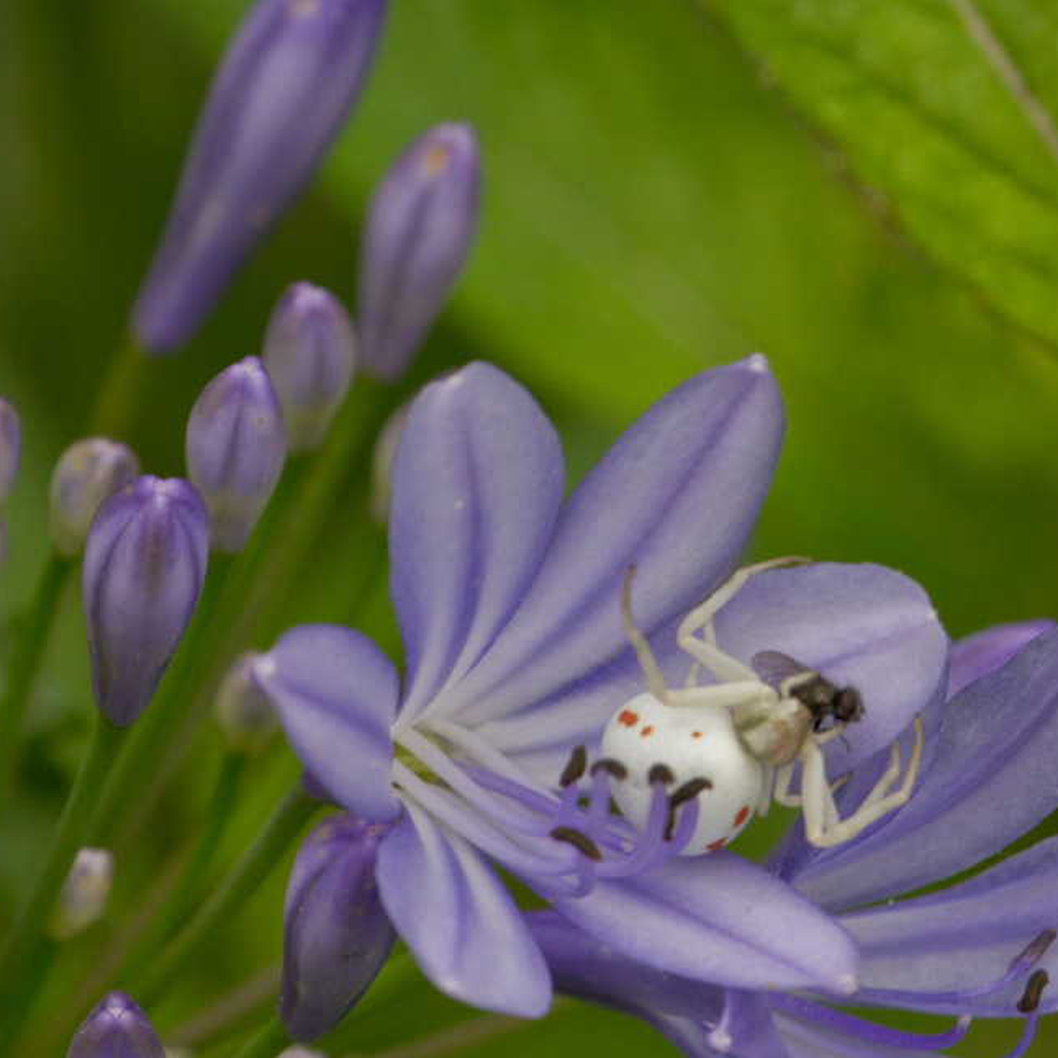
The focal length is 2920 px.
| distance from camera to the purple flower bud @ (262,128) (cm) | 18.0 |
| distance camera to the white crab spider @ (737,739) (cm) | 14.9 |
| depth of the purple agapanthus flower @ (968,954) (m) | 0.159 |
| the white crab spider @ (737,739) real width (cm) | 1.5 |
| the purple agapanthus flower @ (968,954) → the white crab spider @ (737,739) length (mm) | 20 |
